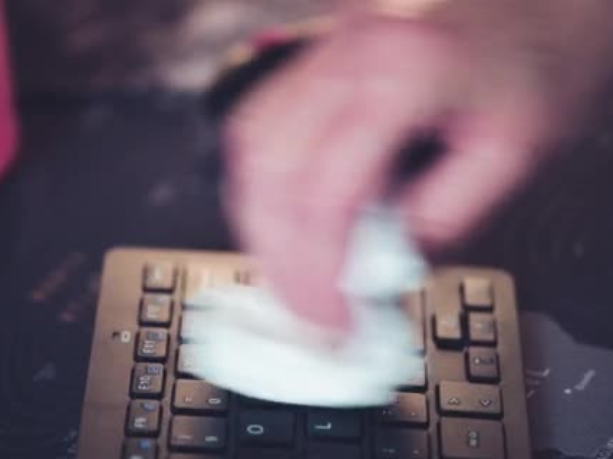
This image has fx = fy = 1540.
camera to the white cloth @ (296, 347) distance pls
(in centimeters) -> The white cloth @ (296, 347) lies at roughly 43.2 centimeters from the camera.
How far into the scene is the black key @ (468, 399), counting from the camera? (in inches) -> The camera is separated from the black key @ (468, 399) by 16.8 inches.
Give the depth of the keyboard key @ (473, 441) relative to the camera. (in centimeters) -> The range from the camera to the keyboard key @ (473, 441) is 41.7 centimeters.
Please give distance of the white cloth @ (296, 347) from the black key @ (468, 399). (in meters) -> The segment joining the white cloth @ (296, 347) and the black key @ (468, 399) has a length of 0.050 meters.
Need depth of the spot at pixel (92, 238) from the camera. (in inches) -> The spot at pixel (92, 238) sits 19.2 inches from the camera.
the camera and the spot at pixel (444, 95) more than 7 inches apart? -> Yep.
